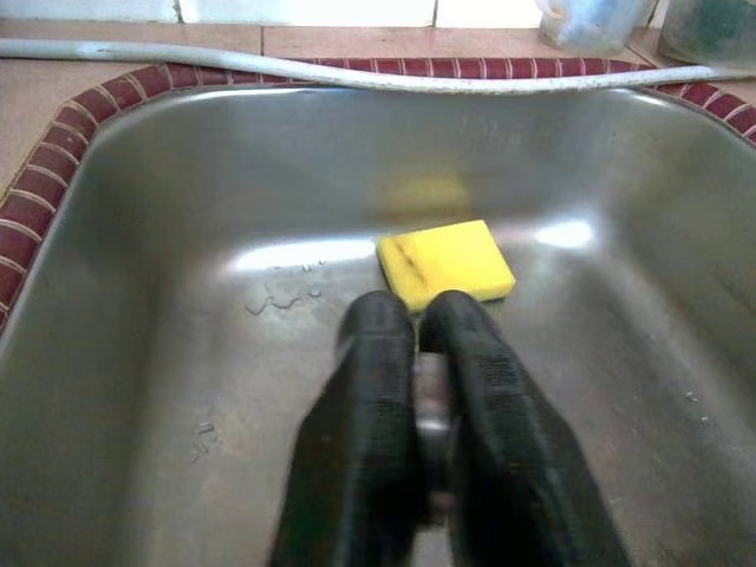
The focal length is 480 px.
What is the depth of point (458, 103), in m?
0.321
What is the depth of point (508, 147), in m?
0.353
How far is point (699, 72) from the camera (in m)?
0.321
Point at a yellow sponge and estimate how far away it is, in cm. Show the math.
Position in the image: (429, 262)
Opposite edges: (388, 277), (502, 256)
Size in pixels = sqrt((502 - 388)^2 + (277 - 256)^2) = 116 px
Real size ≈ 9.4 cm
Distance from the camera = focal length * real size / size in pixels = 480 * 9.4 / 116 = 38.9 cm
